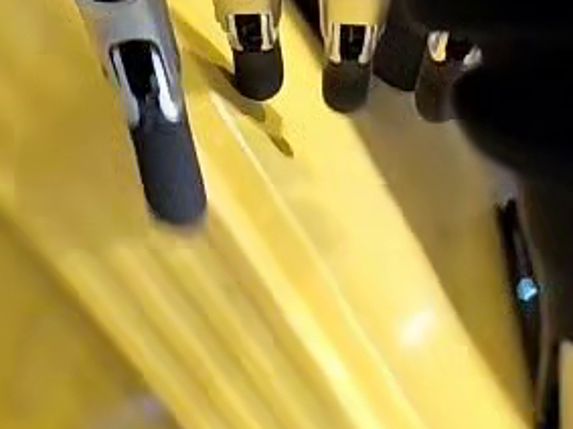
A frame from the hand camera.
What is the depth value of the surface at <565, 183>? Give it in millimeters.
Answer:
~63 millimeters.
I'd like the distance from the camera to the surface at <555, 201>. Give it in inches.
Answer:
~2.6 inches.
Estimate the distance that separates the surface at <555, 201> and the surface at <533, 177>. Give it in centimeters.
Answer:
~0.4 centimeters.
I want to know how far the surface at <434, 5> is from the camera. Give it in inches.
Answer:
~2.6 inches.
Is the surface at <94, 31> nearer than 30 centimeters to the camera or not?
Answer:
Yes.
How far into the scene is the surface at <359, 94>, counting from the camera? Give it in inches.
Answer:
~6.0 inches.
